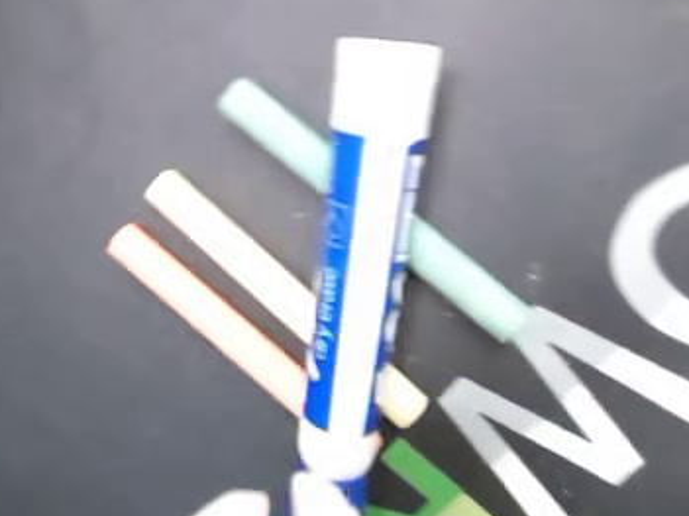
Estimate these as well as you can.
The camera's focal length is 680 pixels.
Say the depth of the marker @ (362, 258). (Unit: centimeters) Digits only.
13.5

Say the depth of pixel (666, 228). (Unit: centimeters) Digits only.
15.0

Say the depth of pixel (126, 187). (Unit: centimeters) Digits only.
16.7

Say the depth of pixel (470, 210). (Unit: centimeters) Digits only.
15.5

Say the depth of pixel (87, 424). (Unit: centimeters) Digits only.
19.0

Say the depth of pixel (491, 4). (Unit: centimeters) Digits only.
14.2

